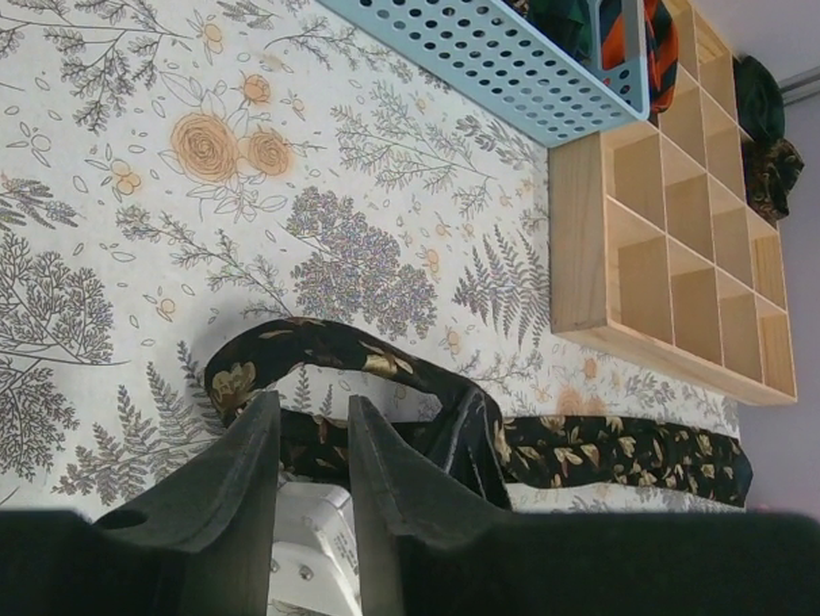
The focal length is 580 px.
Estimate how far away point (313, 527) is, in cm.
21.5
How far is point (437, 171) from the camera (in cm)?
43.2
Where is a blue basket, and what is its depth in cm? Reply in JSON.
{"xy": [467, 39], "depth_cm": 39.8}
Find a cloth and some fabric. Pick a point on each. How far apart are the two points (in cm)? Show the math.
Cloth: pixel (758, 91), depth ≈ 76.0 cm
Fabric: pixel (774, 163), depth ≈ 73.7 cm
Offset in the image plane ≈ 10.1 cm
Depth offset = 76.0 − 73.7 = 2.3 cm
Distance = √(offset in the image plane² + depth offset²) = √(10.1² + 2.3²) = 10.4 cm
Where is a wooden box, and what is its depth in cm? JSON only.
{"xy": [666, 278], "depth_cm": 53.1}
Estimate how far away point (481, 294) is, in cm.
44.2
